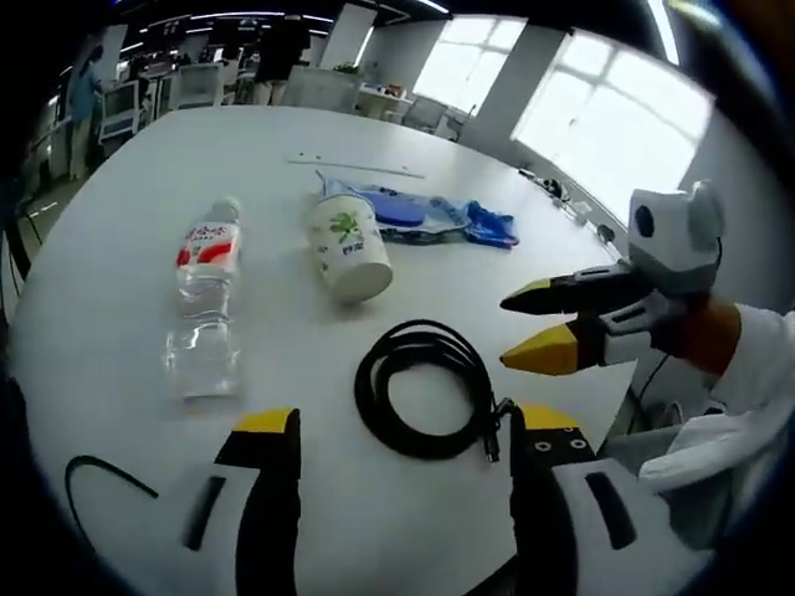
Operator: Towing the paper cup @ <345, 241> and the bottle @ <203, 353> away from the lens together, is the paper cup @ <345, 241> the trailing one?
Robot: no
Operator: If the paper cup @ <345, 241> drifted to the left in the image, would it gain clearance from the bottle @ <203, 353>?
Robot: no
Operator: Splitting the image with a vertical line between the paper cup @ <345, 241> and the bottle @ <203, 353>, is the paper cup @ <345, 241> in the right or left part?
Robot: right
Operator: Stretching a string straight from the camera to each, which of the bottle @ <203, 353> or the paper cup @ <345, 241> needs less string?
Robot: the bottle
